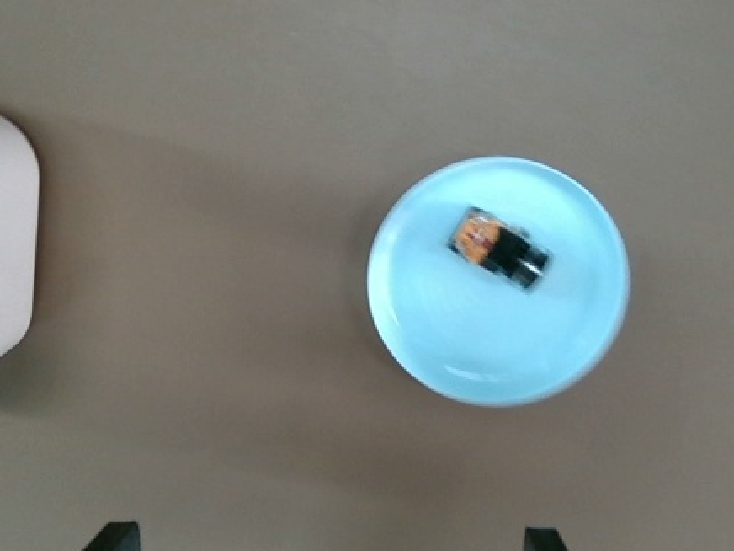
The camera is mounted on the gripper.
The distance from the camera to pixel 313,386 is 20.7 inches.
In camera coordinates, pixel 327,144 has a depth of 18.8 inches.
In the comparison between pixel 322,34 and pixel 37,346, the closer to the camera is pixel 322,34.
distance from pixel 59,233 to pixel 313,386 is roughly 9.2 inches
